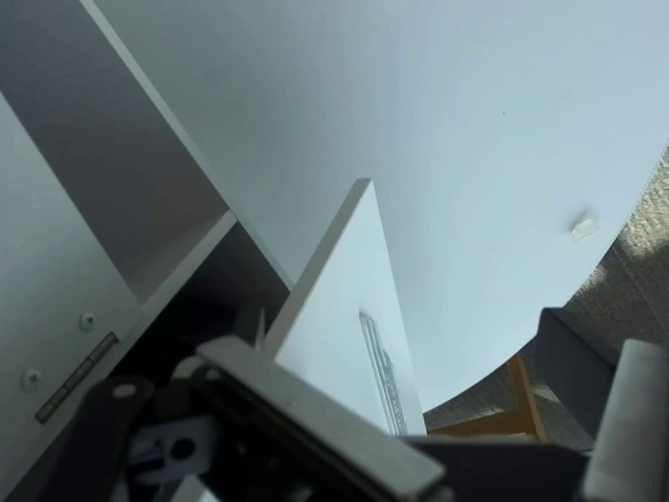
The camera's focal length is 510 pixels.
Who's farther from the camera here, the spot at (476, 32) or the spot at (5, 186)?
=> I think the spot at (476, 32).
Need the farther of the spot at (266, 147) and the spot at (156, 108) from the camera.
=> That would be the spot at (266, 147).
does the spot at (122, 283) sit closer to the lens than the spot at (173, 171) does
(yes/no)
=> Yes.
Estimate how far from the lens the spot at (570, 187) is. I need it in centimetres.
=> Looks like 33.2 centimetres.
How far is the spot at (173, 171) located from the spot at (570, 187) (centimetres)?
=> Roughly 25.3 centimetres in a straight line.
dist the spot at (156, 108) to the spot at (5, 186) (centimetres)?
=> My estimate is 13.5 centimetres.
